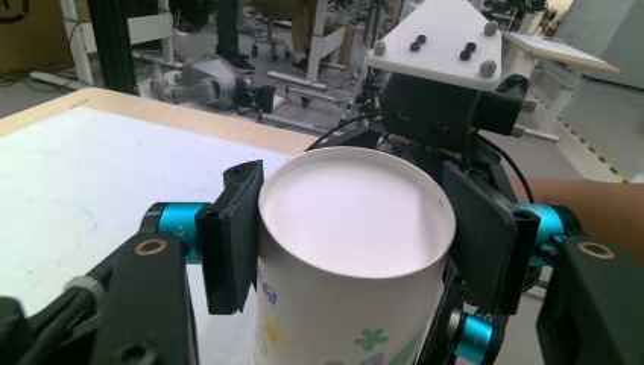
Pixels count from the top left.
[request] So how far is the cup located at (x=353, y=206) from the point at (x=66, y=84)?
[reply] Approximately 2.390 meters
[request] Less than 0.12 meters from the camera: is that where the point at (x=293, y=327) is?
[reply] Yes
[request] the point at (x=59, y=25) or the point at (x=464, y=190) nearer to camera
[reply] The point at (x=464, y=190)
